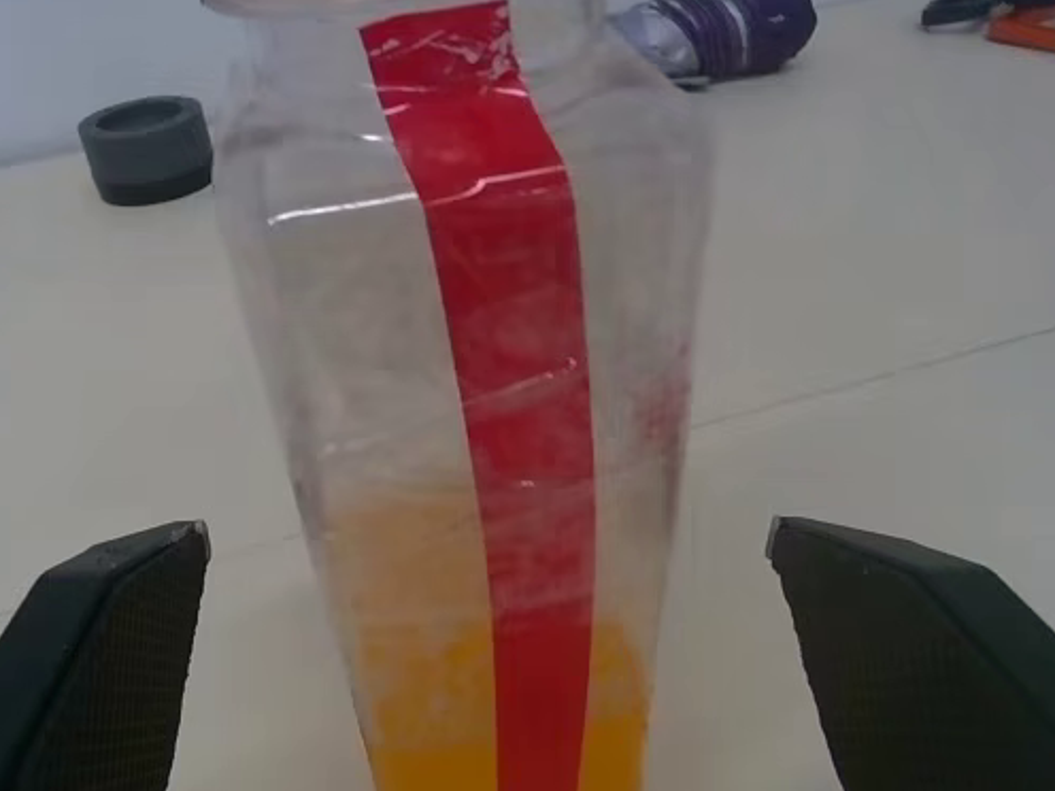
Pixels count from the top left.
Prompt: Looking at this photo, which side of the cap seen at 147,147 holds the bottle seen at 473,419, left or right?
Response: right

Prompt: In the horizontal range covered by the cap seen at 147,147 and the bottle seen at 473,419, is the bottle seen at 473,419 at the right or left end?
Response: right

